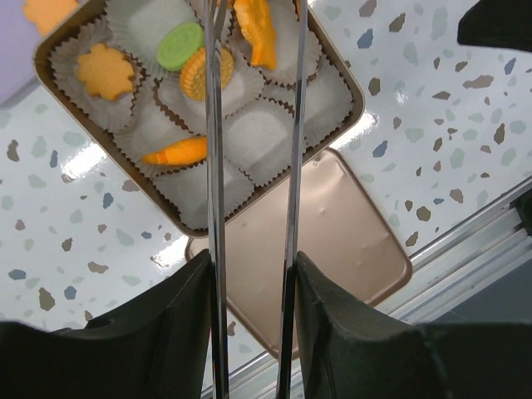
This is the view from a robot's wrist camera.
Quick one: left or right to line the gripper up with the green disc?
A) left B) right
A) left
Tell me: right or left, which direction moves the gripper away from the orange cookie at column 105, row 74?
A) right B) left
A) right
